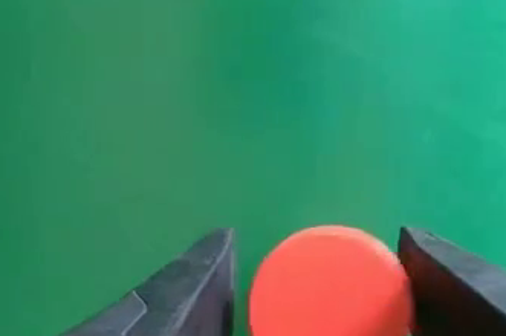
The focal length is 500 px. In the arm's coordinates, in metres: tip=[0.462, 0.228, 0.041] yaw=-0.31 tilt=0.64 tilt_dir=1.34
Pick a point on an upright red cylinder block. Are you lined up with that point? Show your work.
Upright red cylinder block: at (329, 309)
Where the gripper would land, going straight down: (325, 246)
Error right in the picture ≈ 0.000 m
Error up in the picture ≈ -0.013 m
Picture right, in the arm's axes = (cos(yaw), sin(yaw)) = (cos(-0.31), sin(-0.31)) = (0.952, -0.305)
Picture up, in the arm's axes = (-sin(yaw), cos(yaw)) = (0.305, 0.952)
Move = error right · picture right + error up · picture up = 0.000 · (0.952, -0.305) + (-0.013) · (0.305, 0.952) = (-0.004, -0.012) m
New position = tip + move = (0.462, 0.228) + (-0.004, -0.012) = (0.458, 0.216) m
Length of the move = √((-0.004)² + (-0.012)²) = 0.013 m
Lined up (within 0.02 m)? 0.013 < 0.02, so yes
